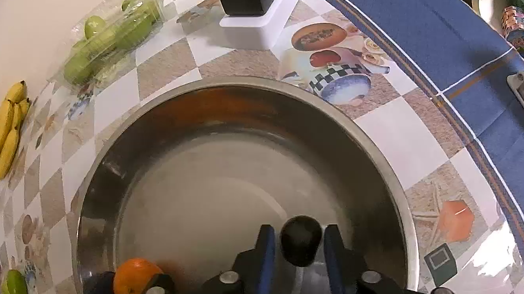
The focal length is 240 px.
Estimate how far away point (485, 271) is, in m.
0.12
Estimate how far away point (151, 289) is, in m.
0.06
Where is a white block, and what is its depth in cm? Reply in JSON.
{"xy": [265, 25], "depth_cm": 17.5}
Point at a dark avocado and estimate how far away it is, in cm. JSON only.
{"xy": [301, 240], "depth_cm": 11.9}
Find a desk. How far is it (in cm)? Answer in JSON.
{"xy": [400, 119], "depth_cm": 16.7}
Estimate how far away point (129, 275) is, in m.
0.11
